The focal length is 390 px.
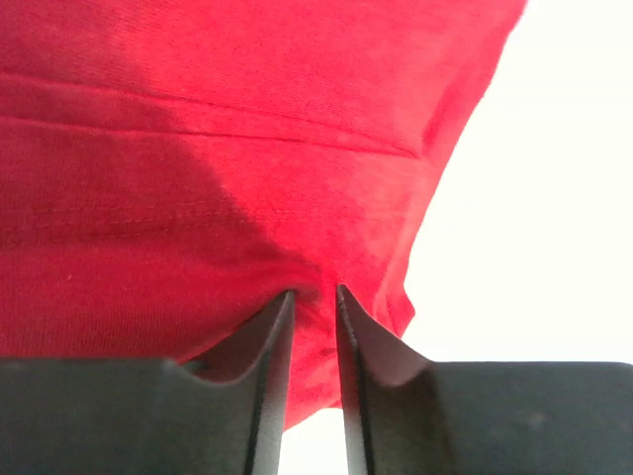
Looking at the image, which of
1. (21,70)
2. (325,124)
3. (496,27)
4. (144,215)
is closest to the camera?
(21,70)

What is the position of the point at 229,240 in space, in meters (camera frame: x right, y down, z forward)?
(-0.027, 0.000, 0.120)

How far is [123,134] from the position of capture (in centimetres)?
9.7

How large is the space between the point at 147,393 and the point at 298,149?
105mm

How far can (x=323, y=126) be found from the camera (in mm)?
130

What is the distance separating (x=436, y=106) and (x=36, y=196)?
14.3cm

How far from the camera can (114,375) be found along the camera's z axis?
3.4cm

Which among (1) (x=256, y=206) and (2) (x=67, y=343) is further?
(1) (x=256, y=206)

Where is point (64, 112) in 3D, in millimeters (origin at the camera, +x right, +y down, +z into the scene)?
(-58, -30, 89)

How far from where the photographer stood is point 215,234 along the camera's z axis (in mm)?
116

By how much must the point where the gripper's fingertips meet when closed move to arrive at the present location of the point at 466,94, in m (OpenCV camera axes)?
(0.066, -0.083, 0.017)

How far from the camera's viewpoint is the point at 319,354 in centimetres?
15.2

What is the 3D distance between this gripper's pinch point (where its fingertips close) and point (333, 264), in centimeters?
1.3

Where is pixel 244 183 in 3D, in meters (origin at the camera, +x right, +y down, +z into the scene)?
(-0.022, -0.018, 0.118)

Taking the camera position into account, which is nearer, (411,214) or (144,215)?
(144,215)

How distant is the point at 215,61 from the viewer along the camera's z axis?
103 millimetres

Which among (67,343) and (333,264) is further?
(333,264)

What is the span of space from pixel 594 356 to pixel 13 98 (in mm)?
311

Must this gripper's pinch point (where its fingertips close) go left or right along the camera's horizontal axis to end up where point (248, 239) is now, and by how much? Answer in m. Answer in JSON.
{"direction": "left", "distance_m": 0.020}

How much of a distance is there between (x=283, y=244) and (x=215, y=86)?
53 mm

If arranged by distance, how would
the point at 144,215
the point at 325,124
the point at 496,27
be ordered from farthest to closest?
the point at 496,27 → the point at 325,124 → the point at 144,215

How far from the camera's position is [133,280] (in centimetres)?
10.3

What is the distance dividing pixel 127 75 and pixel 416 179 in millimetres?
113

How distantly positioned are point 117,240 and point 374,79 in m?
0.098

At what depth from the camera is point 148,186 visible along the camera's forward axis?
4.04 inches

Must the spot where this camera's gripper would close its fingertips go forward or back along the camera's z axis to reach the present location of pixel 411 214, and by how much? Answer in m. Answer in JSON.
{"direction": "forward", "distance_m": 0.020}

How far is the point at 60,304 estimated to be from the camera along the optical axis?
0.093m
